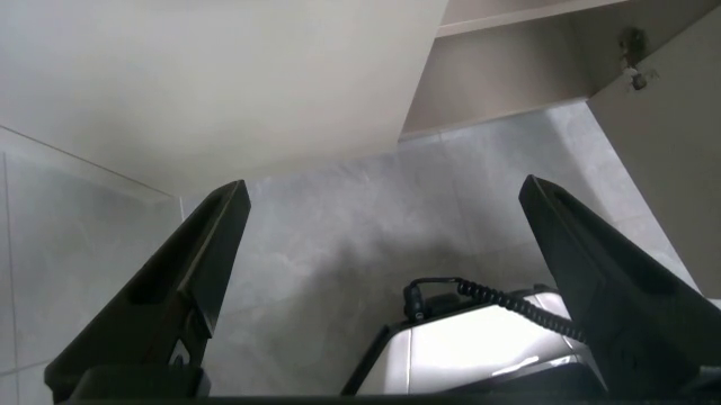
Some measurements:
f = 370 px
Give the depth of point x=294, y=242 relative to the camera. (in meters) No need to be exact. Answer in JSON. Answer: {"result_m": 0.72}
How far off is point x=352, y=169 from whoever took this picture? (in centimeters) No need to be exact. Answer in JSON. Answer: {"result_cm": 74}
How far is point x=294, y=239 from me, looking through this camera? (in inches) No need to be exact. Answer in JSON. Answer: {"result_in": 28}
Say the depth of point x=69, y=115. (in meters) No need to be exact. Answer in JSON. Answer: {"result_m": 0.31}
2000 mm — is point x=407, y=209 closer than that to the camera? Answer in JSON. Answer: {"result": true}
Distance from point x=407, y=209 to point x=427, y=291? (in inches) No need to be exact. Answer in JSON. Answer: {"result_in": 6}
